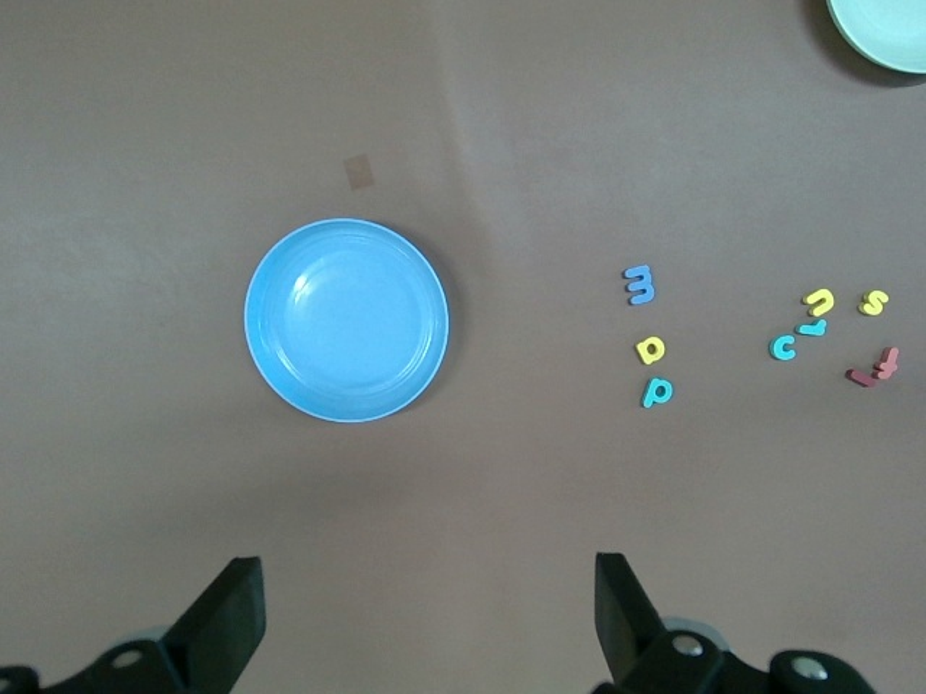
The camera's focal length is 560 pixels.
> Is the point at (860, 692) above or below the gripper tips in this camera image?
The point at (860, 692) appears below the gripper tips in the camera image.
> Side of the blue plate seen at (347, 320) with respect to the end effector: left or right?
Left, no doubt.
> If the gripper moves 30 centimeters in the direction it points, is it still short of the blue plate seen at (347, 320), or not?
yes
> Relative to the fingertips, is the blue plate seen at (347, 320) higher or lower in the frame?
In the frame, the blue plate seen at (347, 320) appears higher than the fingertips.
